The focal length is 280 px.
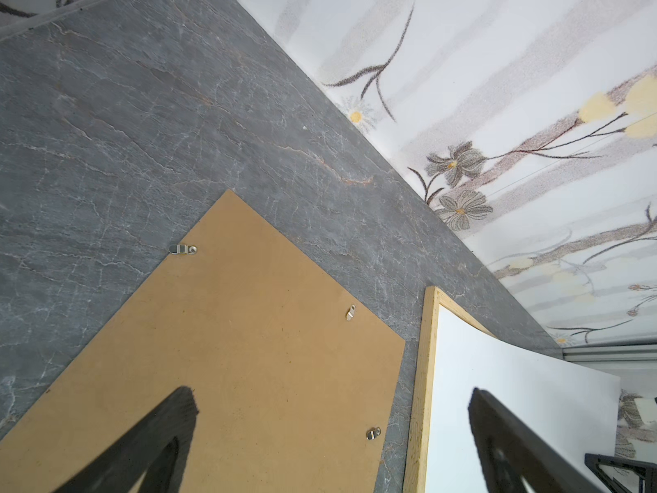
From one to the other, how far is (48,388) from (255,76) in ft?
1.217

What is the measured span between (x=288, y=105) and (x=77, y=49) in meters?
0.226

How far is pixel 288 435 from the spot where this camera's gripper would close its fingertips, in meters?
0.210

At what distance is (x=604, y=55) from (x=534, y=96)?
3.09 inches

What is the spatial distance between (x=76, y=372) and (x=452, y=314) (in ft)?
1.567

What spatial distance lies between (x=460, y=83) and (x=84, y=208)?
0.489m

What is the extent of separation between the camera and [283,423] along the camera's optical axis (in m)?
0.263

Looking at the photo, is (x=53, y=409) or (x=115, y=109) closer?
(x=53, y=409)

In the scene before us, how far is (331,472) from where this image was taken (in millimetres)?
278

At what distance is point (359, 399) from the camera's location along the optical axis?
32.0cm

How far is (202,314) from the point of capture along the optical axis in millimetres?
251

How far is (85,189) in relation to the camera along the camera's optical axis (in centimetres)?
23.0

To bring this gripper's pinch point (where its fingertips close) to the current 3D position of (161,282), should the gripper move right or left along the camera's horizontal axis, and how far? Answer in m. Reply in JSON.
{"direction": "left", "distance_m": 0.145}

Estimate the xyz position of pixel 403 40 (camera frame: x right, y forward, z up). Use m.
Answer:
(0.112, 0.400, 0.284)

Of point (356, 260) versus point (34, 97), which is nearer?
point (34, 97)

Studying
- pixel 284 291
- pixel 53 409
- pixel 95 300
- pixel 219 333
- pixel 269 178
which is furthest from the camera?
pixel 269 178

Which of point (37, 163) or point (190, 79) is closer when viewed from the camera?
point (37, 163)

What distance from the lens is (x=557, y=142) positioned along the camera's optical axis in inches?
17.04

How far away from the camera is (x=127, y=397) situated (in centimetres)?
20.6

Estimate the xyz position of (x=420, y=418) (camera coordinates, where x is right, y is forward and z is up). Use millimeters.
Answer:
(118, 350, -204)

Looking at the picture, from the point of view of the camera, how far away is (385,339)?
37.3 cm

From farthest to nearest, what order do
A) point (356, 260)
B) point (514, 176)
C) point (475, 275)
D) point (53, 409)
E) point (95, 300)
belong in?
point (475, 275) → point (514, 176) → point (356, 260) → point (95, 300) → point (53, 409)

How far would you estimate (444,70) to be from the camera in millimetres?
410

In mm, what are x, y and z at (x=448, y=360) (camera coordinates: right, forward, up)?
(192, 436, -169)

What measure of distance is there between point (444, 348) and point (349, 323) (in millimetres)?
194

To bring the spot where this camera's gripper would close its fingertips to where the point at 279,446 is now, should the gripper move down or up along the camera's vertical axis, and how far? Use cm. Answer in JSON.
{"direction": "down", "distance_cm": 12.2}

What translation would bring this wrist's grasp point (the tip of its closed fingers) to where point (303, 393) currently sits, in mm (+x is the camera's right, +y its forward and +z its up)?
(-27, 189, -91)
